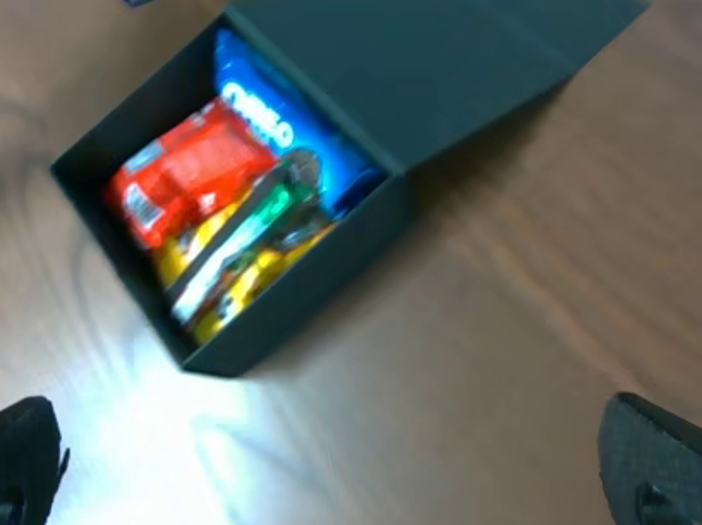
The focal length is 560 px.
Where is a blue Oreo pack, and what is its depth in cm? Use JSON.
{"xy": [254, 90], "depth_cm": 40.1}
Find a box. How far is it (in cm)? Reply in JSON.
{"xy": [435, 31], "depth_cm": 42.3}
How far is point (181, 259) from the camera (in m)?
0.412
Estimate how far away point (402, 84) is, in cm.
38.3
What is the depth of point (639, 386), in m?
0.343
